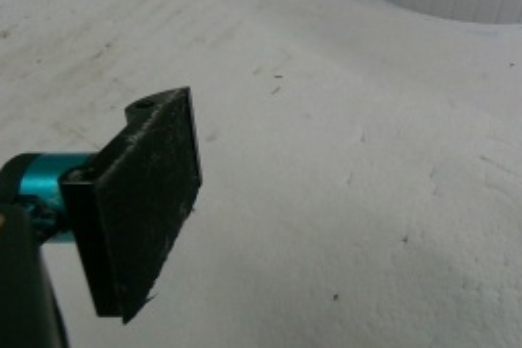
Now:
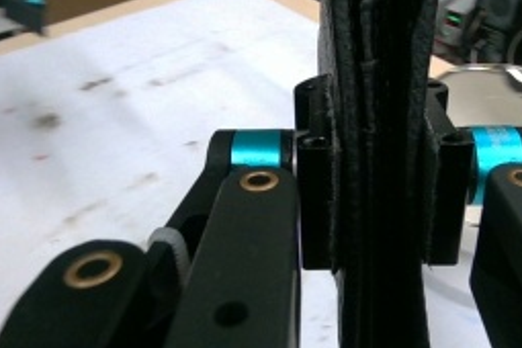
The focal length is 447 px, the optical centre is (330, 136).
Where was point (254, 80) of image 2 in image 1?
out of view
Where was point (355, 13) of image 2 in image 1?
moved
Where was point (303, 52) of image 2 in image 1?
out of view
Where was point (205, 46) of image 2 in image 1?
out of view
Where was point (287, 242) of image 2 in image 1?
on the gripper
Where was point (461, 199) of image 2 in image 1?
on the gripper
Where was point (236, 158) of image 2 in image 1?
moved
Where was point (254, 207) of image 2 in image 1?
on the gripper
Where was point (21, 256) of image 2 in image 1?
out of view
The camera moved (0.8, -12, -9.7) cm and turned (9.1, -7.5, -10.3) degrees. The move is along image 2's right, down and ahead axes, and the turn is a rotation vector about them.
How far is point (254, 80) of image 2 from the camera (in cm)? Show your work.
Match in image 1: out of view, so can't triangulate
Depth ≈ 49.9 cm
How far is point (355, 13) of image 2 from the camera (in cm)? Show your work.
Match in image 1: it moved, so can't triangulate
Depth ≈ 8.2 cm
